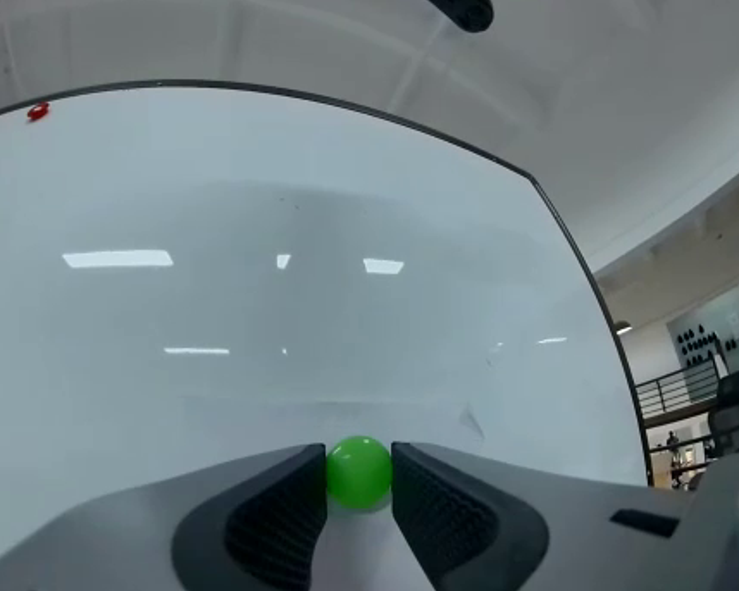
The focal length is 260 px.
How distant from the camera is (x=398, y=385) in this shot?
0.417ft

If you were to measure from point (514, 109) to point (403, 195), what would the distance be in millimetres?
2852

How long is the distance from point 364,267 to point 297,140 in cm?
12.7

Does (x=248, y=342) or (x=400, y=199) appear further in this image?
(x=400, y=199)

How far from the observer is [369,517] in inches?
4.07

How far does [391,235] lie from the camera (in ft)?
0.574

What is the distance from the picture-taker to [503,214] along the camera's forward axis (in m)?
0.254

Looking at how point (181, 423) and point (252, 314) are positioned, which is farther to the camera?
point (252, 314)

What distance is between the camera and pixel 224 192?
0.473ft

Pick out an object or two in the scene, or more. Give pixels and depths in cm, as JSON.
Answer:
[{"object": "green magnet", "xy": [359, 471], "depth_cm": 9.7}]

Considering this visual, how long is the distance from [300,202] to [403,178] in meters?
0.099

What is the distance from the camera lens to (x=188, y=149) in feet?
0.496

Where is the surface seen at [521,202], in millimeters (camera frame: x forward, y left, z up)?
(290, -187, 118)

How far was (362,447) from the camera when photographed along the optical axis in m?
0.101

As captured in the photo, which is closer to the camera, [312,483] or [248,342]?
[312,483]

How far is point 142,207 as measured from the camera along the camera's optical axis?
0.394 ft

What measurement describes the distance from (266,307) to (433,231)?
133mm

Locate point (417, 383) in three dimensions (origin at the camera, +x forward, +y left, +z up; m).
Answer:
(0.132, -0.026, -0.047)
